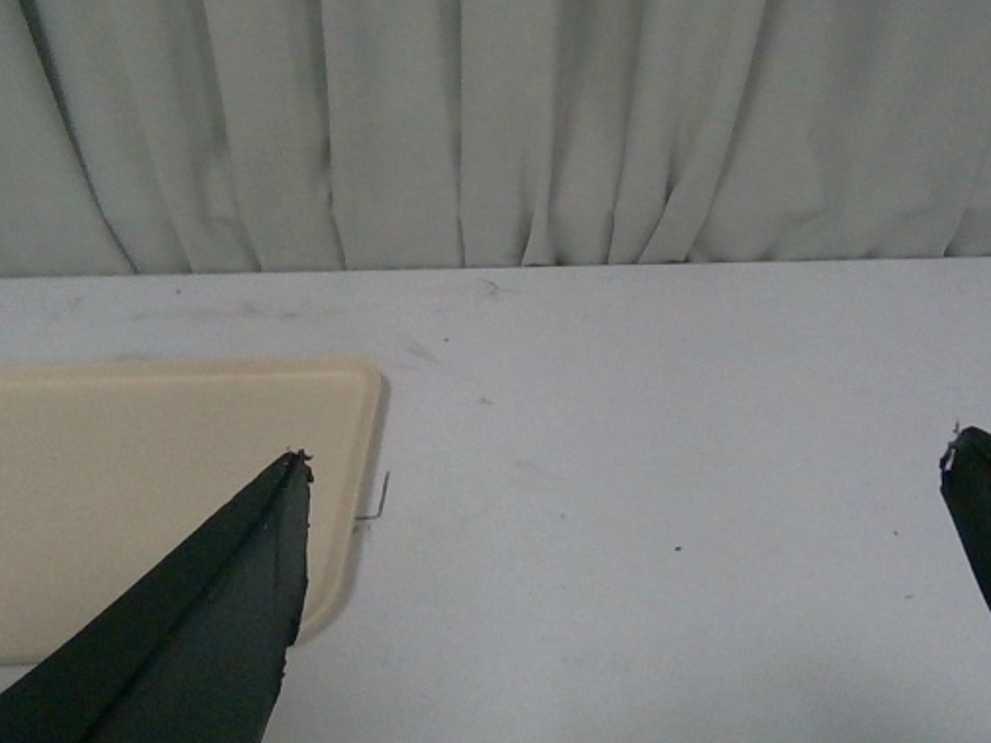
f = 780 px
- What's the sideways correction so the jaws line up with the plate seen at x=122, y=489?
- Left by 9.7 inches
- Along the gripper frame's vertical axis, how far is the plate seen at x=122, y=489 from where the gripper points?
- Down by 10.3 inches
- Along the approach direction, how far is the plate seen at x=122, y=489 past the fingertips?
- 10.0 inches
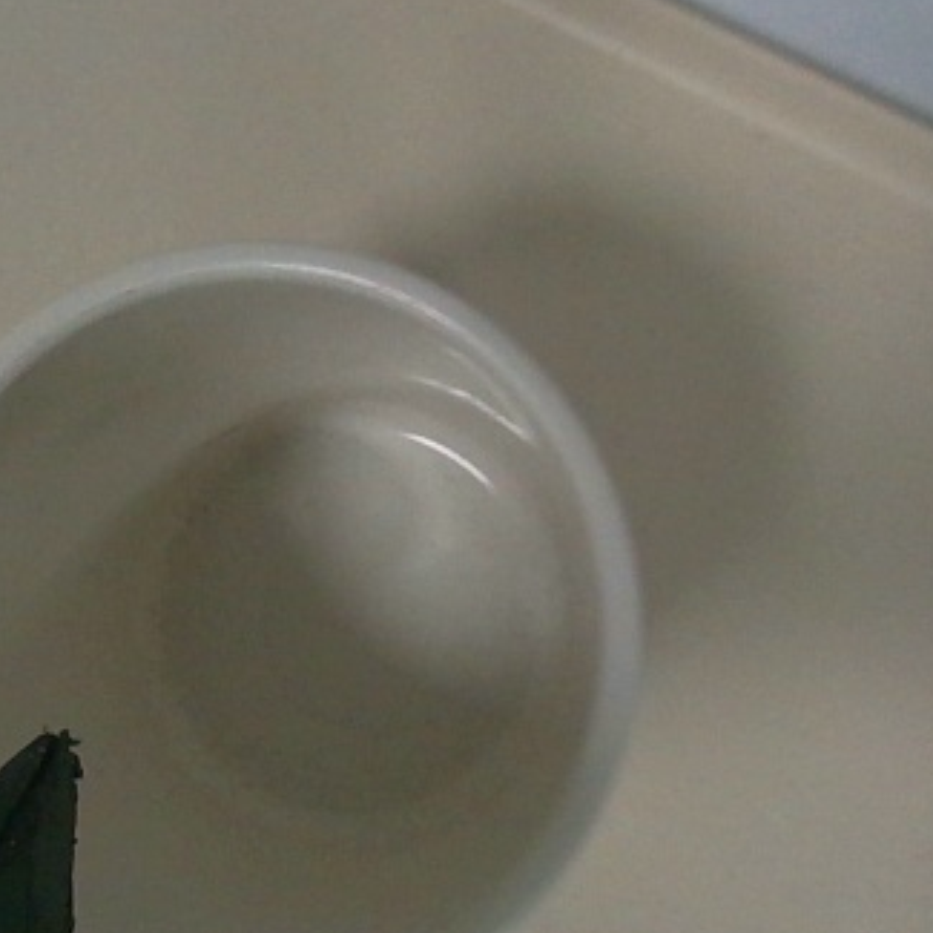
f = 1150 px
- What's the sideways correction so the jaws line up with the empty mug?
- Left by 1.4 inches
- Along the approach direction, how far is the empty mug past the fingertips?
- 3.9 inches
